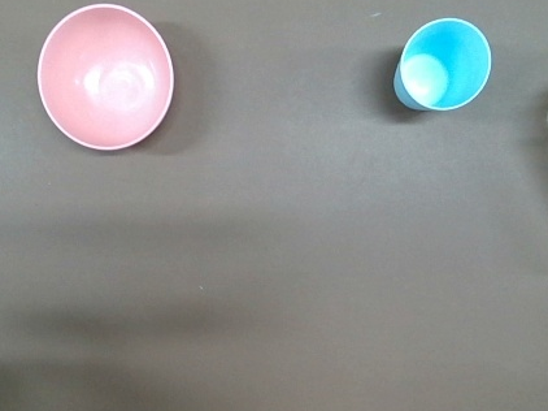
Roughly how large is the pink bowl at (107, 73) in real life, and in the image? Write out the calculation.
Physical size ≈ 13.4 cm
Edges: (105, 4), (105, 148)
Size in pixels = 148 - 4 = 144 px
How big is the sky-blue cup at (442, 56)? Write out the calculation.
Physical size ≈ 8.3 cm
Edges: (442, 18), (442, 109)
Size in pixels = 109 - 18 = 91 px
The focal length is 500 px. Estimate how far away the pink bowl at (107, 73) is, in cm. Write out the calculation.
Depth = focal length × physical size / size in pixels = 500 × 13.4 / 144 = 46.5 cm
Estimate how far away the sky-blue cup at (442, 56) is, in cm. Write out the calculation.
Depth = focal length × physical size / size in pixels = 500 × 8.3 / 91 = 45.6 cm
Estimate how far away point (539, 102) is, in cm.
50.1
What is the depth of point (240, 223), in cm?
54.5
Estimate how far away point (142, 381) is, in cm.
58.6
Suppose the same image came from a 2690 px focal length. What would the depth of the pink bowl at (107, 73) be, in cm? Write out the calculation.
Depth = focal length × physical size / size in pixels = 2690 × 13.4 / 144 = 250.3 cm
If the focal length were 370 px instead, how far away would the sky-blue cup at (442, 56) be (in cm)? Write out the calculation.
Depth = focal length × physical size / size in pixels = 370 × 8.3 / 91 = 33.7 cm
